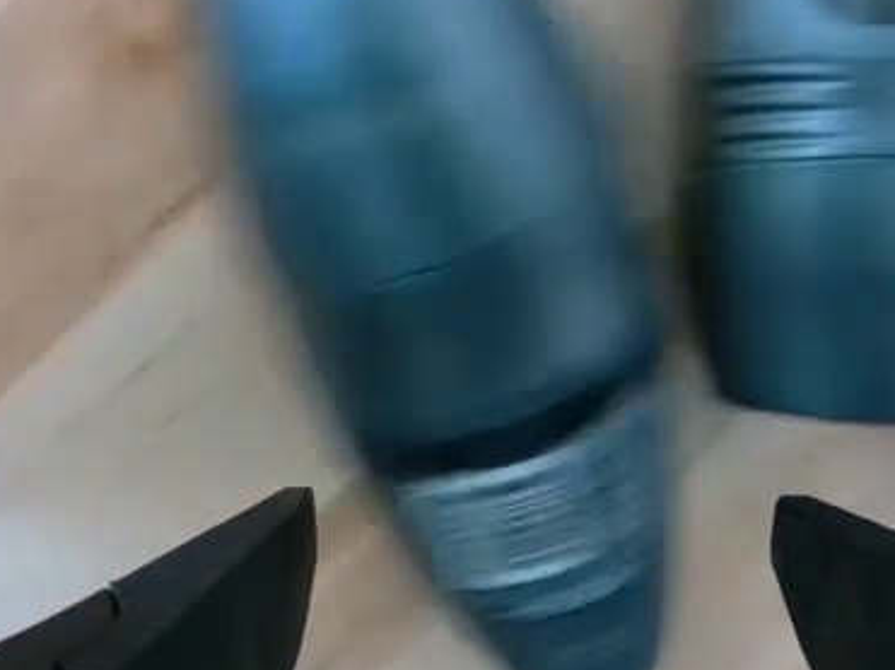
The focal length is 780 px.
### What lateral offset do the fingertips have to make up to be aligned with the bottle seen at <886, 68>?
right 3.5 cm

